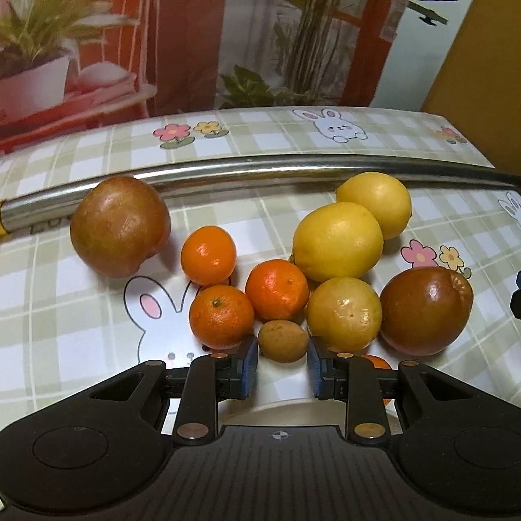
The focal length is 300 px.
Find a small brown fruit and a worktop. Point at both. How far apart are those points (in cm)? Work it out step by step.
Small brown fruit: at (282, 340), depth ~ 15.6 cm
Worktop: at (45, 321), depth ~ 15.7 cm
Gap in the image plane ~ 16.2 cm
Depth gap = 15.7 - 15.6 = 0.1 cm
Distance = sqrt(gap in the image plane**2 + depth gap**2) = sqrt(16.2**2 + 0.1**2) = 16.2 cm
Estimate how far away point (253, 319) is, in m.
0.172
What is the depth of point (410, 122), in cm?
42.4
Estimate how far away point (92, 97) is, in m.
0.368
